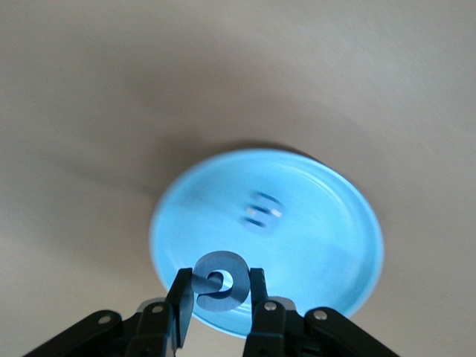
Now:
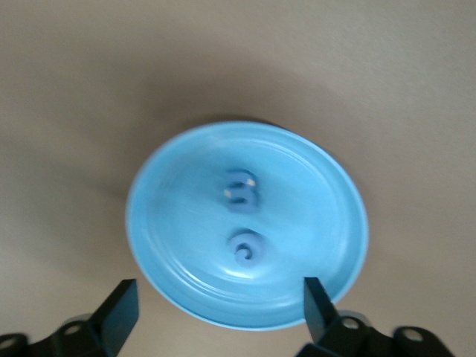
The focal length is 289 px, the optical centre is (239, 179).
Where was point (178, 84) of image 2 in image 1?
[211, 108]
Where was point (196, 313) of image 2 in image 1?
[211, 322]
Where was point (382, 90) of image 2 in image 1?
[403, 126]
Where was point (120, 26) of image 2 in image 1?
[158, 49]
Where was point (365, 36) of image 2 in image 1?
[393, 76]
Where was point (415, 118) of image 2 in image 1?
[431, 153]
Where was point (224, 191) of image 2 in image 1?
[247, 210]
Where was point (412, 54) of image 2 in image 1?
[434, 96]
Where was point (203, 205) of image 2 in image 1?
[225, 222]
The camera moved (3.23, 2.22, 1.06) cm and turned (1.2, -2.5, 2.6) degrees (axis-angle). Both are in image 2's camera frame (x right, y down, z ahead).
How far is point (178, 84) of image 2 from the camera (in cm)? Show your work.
In image 1: (211, 108)
Lens distortion: small
Without the rotation = (211, 108) rotated by (-1.2, 2.5, -2.6) degrees = (221, 116)
Disparity in x = 221 - 178 = 43 px
Pixels from centre = 221 - 239 = -18 px
Depth = (focal length · move right - pixels from centre · move ahead) / disparity = (289 · 3.23 - (-18) · 1.06) / 43 = (933.47 - (-19.08)) / 43 = 952.55 / 43 = 22.2 cm
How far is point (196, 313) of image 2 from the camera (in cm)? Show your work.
In image 1: (211, 322)
Lens distortion: small
Without the rotation = (211, 322) rotated by (-1.2, 2.5, -2.6) degrees = (230, 330)
Disparity in x = 230 - 196 = 34 px
Pixels from centre = 230 - 239 = -9 px
Depth = (focal length · move right - pixels from centre · move ahead) / disparity = (289 · 3.23 - (-9) · 1.06) / 34 = (933.47 - (-9.54)) / 34 = 943.01 / 34 = 27.7 cm
